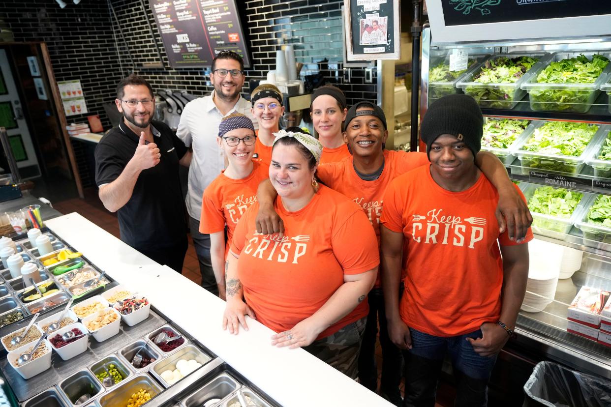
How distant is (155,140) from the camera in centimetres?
280

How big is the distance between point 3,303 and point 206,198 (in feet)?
3.83

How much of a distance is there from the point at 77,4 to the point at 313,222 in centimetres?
711

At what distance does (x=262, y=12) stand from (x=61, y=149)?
4948mm

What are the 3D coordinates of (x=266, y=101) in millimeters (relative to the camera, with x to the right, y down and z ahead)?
(-260, -684, 2744)

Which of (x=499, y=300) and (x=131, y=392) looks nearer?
(x=131, y=392)

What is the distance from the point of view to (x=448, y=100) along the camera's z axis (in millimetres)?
1718

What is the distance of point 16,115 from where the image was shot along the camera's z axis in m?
7.45

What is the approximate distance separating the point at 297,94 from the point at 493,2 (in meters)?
2.45

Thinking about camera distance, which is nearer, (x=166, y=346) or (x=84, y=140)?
(x=166, y=346)

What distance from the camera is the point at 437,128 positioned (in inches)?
65.9

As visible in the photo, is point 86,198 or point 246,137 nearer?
point 246,137

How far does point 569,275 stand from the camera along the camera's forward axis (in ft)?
8.60

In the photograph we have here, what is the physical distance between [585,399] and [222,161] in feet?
8.66

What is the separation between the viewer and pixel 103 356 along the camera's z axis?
1723 mm

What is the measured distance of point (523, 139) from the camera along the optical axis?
7.93ft

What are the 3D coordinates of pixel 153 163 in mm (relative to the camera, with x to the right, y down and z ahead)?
(-898, -237, 2404)

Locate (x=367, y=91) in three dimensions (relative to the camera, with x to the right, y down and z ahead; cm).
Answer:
(63, -113, 411)

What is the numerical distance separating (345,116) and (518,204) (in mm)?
1132

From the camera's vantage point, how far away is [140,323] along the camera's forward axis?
6.32 feet

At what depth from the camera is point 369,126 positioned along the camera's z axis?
2.08m

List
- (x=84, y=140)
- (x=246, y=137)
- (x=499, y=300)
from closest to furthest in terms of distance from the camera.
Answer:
(x=499, y=300), (x=246, y=137), (x=84, y=140)

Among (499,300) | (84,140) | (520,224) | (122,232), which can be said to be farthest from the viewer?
(84,140)
